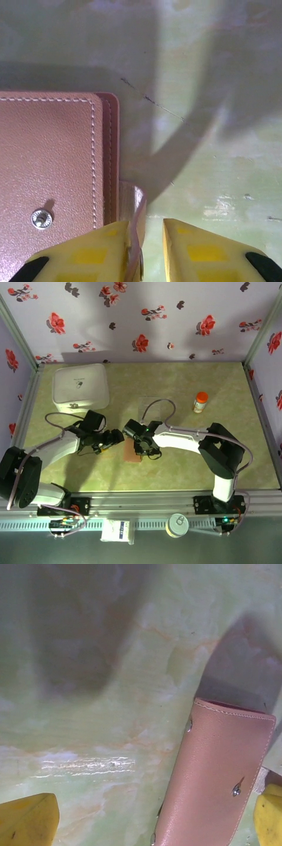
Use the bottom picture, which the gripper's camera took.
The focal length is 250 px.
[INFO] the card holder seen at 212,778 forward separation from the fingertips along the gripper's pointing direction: 3.9 cm
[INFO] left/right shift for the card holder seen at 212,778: right 3.3 cm
